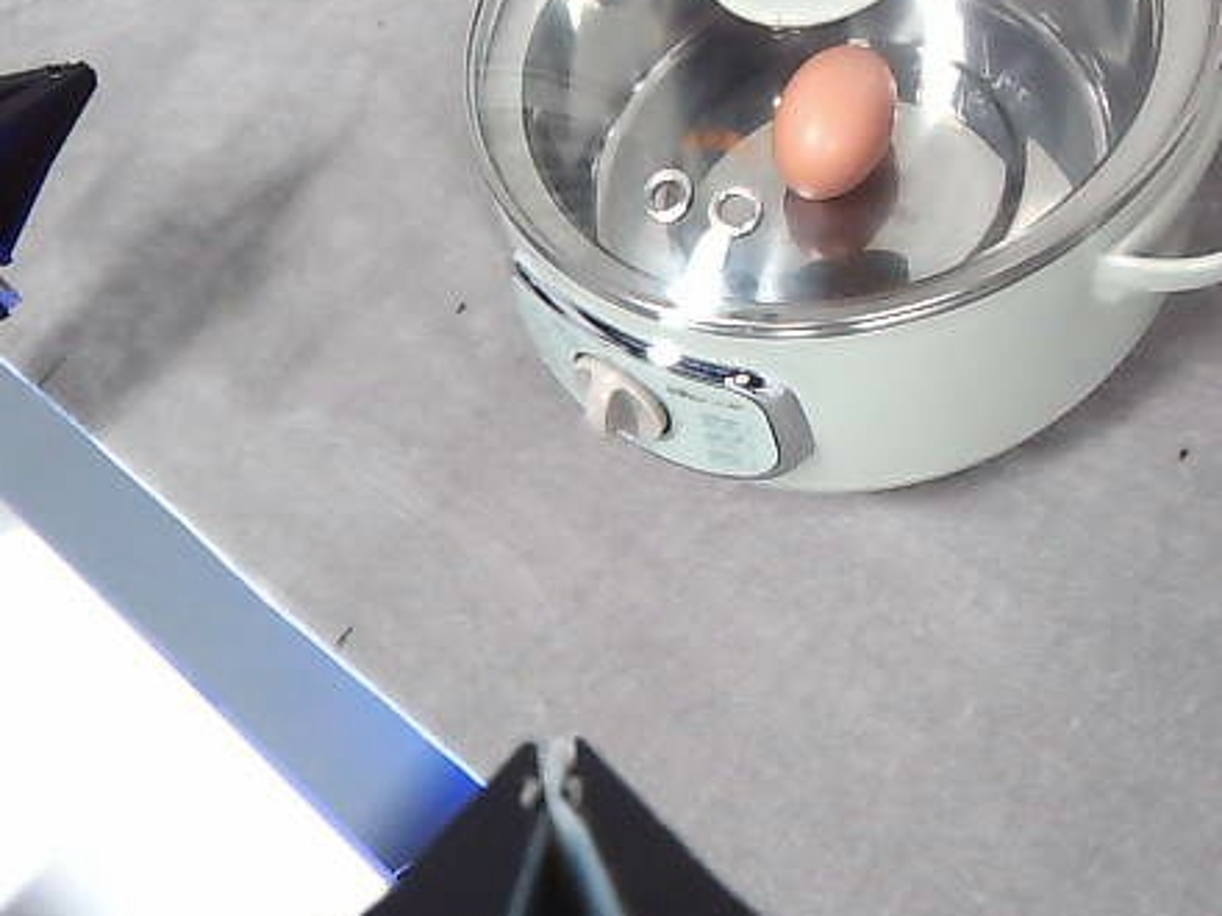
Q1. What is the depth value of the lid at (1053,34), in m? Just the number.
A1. 0.448

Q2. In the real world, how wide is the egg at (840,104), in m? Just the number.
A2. 0.041

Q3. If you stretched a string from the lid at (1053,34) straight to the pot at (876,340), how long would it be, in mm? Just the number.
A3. 170

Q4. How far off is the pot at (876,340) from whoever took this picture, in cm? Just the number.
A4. 36.4

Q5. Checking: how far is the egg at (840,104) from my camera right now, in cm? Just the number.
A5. 44.4

